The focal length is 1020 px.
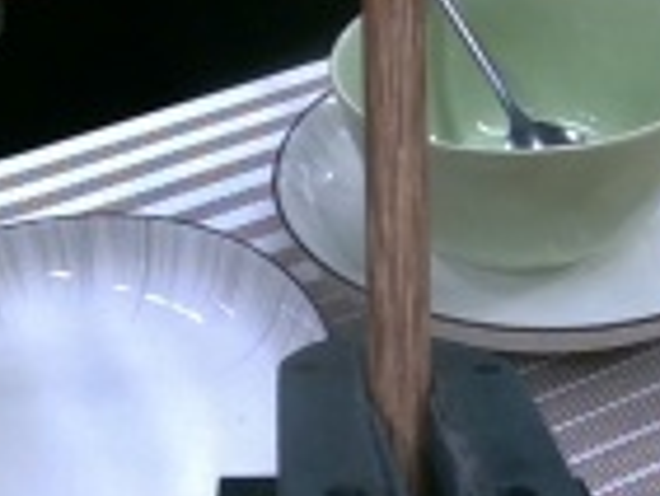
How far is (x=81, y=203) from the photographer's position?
423 millimetres

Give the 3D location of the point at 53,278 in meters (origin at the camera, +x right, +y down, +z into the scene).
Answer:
(-0.093, 0.011, 0.340)

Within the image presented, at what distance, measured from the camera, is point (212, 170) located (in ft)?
1.41

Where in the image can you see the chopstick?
(390, 152)

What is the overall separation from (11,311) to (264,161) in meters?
0.14

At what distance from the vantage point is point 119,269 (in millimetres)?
338

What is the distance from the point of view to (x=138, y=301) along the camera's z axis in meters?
0.33

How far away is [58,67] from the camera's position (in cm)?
125.3

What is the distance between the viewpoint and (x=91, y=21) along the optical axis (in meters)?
1.25

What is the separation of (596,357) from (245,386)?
11.1cm

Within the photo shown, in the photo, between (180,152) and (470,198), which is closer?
(470,198)

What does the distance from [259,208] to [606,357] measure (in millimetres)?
151

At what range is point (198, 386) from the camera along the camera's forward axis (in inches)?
12.11

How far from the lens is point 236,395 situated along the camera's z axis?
300 millimetres

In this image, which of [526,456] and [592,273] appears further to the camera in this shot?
[592,273]

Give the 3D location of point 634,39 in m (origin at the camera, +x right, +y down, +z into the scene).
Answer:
(0.104, -0.070, 0.361)

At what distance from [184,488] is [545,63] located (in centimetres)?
20.7
